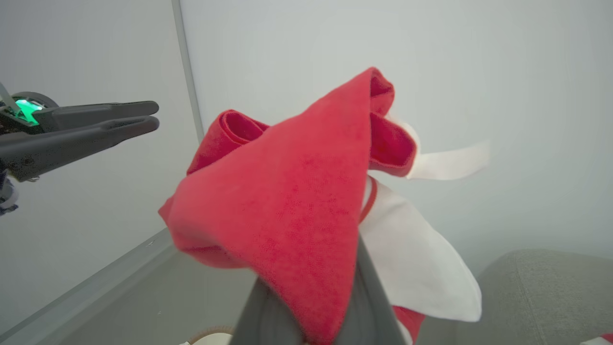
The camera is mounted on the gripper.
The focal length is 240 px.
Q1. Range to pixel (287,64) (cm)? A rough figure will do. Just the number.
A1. 70

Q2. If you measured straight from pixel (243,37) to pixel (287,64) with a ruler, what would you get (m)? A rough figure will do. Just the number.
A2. 0.18

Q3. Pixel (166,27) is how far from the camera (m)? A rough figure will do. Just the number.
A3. 0.79

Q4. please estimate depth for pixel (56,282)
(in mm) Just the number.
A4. 623

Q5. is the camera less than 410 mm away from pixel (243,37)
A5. Nope

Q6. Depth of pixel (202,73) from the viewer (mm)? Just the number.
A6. 867

